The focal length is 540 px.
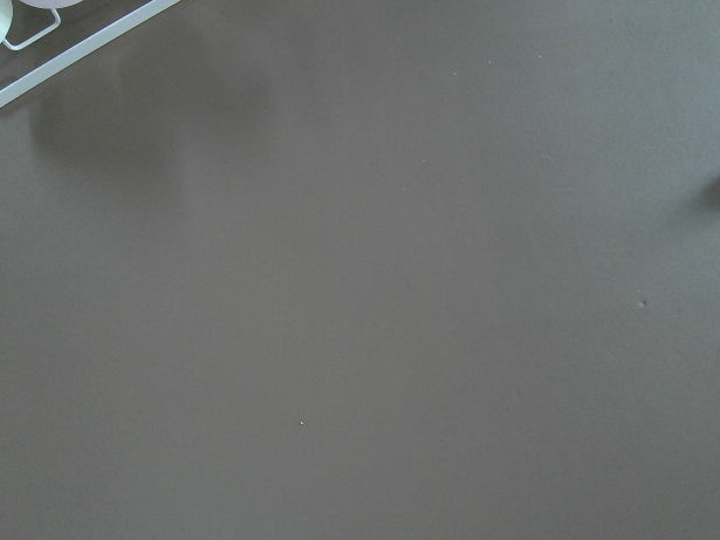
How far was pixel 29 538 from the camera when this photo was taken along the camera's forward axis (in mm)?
374

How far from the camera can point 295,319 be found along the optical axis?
41.1 centimetres

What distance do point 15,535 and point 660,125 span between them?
58.5 cm

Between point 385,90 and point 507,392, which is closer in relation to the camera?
point 507,392

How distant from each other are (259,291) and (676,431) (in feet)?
1.098

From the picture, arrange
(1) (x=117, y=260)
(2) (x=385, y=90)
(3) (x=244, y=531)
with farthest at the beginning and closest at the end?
(2) (x=385, y=90)
(1) (x=117, y=260)
(3) (x=244, y=531)

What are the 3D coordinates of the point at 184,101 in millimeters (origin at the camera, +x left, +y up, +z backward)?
(140, 135, -436)

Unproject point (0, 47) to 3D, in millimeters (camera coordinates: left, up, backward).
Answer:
(284, 176, -427)

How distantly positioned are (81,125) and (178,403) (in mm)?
230

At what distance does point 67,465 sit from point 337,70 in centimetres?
36.3

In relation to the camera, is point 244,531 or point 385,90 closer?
point 244,531

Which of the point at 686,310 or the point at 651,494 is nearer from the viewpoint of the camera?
the point at 651,494

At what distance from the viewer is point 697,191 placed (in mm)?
449

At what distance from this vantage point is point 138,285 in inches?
16.08

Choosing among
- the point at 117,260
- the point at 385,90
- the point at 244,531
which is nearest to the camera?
the point at 244,531

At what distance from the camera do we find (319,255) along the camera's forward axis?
421 millimetres

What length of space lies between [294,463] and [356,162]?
0.234 meters

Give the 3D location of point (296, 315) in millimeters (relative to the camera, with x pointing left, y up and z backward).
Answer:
(48, -35, -412)

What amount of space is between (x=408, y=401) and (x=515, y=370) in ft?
0.281

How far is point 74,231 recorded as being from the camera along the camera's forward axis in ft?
1.353

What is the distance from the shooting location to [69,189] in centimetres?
41.8

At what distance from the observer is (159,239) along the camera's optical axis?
415 mm

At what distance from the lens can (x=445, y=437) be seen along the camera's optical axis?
403 millimetres
